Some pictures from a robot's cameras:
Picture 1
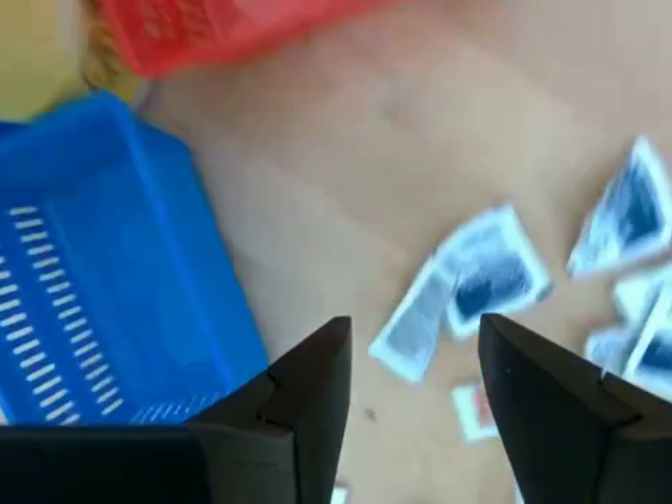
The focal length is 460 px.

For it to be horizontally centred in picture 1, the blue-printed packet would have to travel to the left.
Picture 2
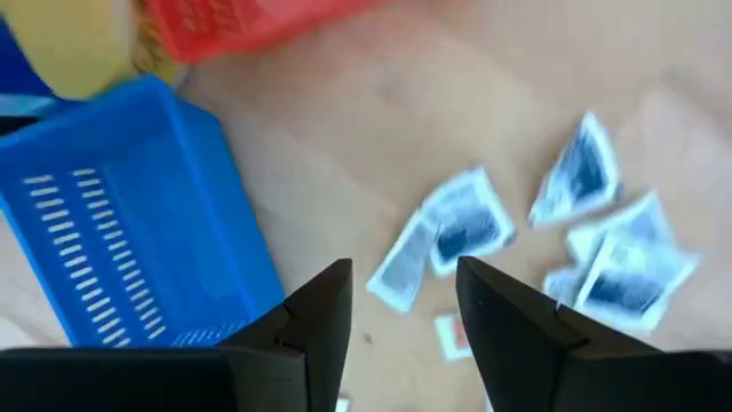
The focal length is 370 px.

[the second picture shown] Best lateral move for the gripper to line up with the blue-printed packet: right.
